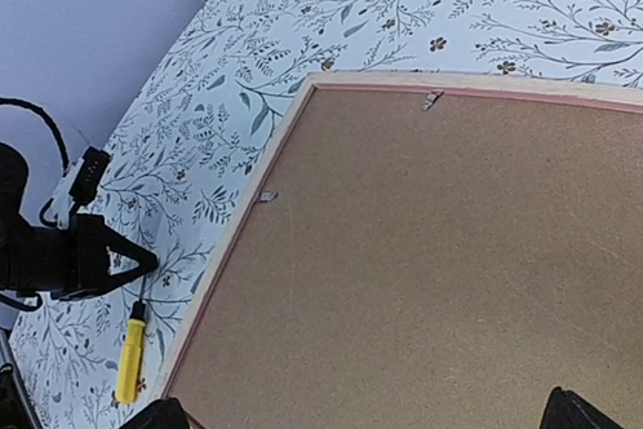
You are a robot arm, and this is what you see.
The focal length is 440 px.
A curtain drawn sideways across the camera's view hides the screwdriver near (132, 349) sooner than the small metal clip near (434, 94). Was it drawn from the right or left?
(A) left
(B) right
Answer: A
After trading the spots of the small metal clip near (434, 94) and the screwdriver near (132, 349), which way would the screwdriver near (132, 349) have moved in the picture, left or right?
(A) left
(B) right
Answer: B
If the robot collected items in top-down order as shown in the photo, which of the screwdriver near (132, 349) or the small metal clip near (434, 94) would be collected later?
(A) the screwdriver
(B) the small metal clip
Answer: A
